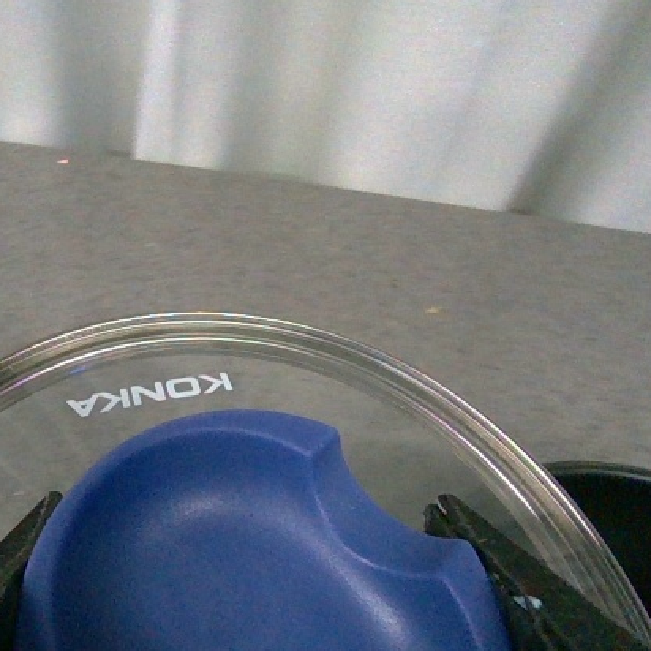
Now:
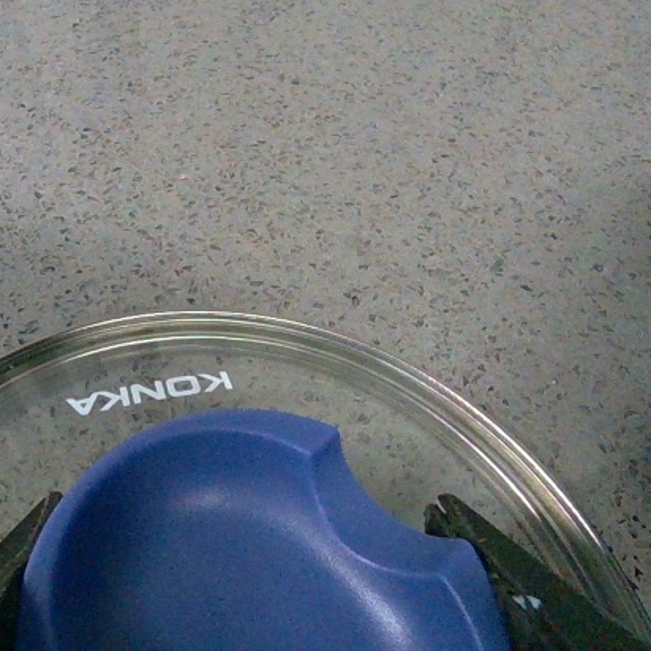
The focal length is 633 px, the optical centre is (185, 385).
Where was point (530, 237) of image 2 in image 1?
hidden
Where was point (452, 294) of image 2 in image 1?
hidden
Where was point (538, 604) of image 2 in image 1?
on the gripper
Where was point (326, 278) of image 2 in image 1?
hidden
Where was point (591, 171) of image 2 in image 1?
hidden
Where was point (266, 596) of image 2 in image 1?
moved
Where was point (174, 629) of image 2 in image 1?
moved
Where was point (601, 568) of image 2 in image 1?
on the gripper
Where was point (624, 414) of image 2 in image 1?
out of view
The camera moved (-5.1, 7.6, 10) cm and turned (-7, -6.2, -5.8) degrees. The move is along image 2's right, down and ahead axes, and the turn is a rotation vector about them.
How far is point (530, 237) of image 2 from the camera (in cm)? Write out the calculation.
Match in image 1: hidden, so can't triangulate
Estimated depth ≈ 19.3 cm
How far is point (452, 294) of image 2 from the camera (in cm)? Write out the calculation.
Match in image 1: hidden, so can't triangulate
Estimated depth ≈ 17.9 cm
